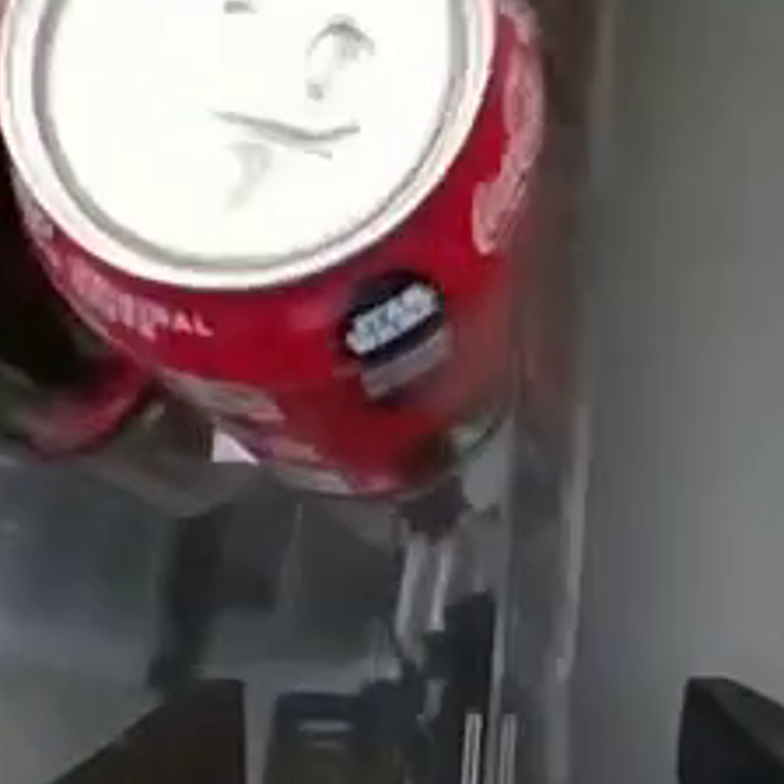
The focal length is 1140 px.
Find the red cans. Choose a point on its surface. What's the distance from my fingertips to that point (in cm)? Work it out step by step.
Where the fingertips would meet: pixel (465, 737), depth ≈ 10.9 cm
Red cans: pixel (232, 113), depth ≈ 12.0 cm
Forward = object depth − fingertip depth = 12.0 − 10.9 = 1.1 cm
Right of the fingertips ≈ -2.3 cm
Down from the fingertips ≈ -6.4 cm
Distance = √(forward² + right² + down²) = √(1.1² + (-2.3)² + (-6.4)²) = 6.9 cm
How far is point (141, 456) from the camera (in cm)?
25.1
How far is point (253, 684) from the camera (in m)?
0.243
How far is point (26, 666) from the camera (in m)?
0.249
